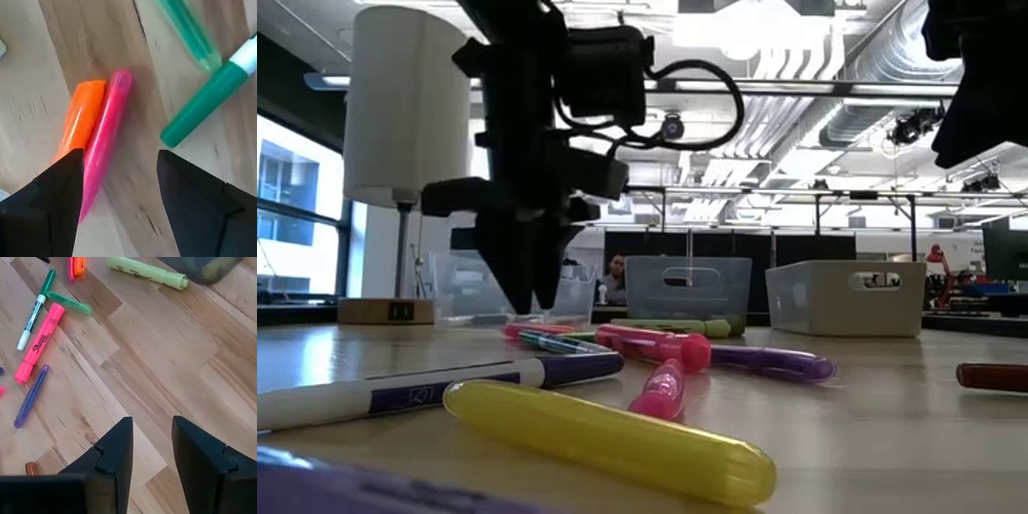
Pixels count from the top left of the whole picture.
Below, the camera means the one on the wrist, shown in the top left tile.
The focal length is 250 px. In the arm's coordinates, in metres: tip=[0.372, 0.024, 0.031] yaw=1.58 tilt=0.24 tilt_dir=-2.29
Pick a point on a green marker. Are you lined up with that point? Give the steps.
Green marker: at (234, 78)
Going straight down, the gripper lands at: (130, 147)
Error right in the image ≈ 0.045 m
Error up in the image ≈ 0.037 m
Image right, in the arm's axes = (cos(yaw), sin(yaw)) = (cos(1.58), sin(1.58)) = (-0.009, 1.000)
Image up, in the arm's axes = (-sin(yaw), cos(yaw)) = (-1.000, -0.009)
Move = error right × image right + error up × image up = 0.045 × (-0.009, 1.000) + 0.037 × (-1.000, -0.009) = (-0.037, 0.045) m
New position = tip + move = (0.372, 0.024) + (-0.037, 0.045) = (0.335, 0.069) m
Length of the move = √((-0.037)² + 0.045²) = 0.058 m
Lined up (within 0.02 m)? 0.058 ≥ 0.02, so no
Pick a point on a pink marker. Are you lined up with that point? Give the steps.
Pink marker: at (102, 142)
Going straight down, the gripper lands at: (130, 147)
Error right in the image ≈ -0.013 m
Error up in the image ≈ 0.006 m
Image right, in the arm's axes = (cos(yaw), sin(yaw)) = (cos(1.58), sin(1.58)) = (-0.009, 1.000)
Image up, in the arm's axes = (-sin(yaw), cos(yaw)) = (-1.000, -0.009)
Move = error right × image right + error up × image up = -0.013 × (-0.009, 1.000) + 0.006 × (-1.000, -0.009) = (-0.006, -0.013) m
New position = tip + move = (0.372, 0.024) + (-0.006, -0.013) = (0.366, 0.011) m
Length of the move = √((-0.006)² + (-0.013)²) = 0.014 m
Lined up (within 0.02 m)? 0.014 < 0.02, so yes
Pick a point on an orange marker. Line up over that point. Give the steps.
Orange marker: at (79, 122)
Going straight down, the gripper lands at: (130, 147)
Error right in the image ≈ -0.023 m
Error up in the image ≈ 0.015 m
Image right, in the arm's axes = (cos(yaw), sin(yaw)) = (cos(1.58), sin(1.58)) = (-0.009, 1.000)
Image up, in the arm's axes = (-sin(yaw), cos(yaw)) = (-1.000, -0.009)
Move = error right × image right + error up × image up = -0.023 × (-0.009, 1.000) + 0.015 × (-1.000, -0.009) = (-0.015, -0.023) m
New position = tip + move = (0.372, 0.024) + (-0.015, -0.023) = (0.357, 0.001) m
Length of the move = √((-0.015)² + (-0.023)²) = 0.027 m
Lined up already (within 0.02 m)? 0.027 ≥ 0.02, so no
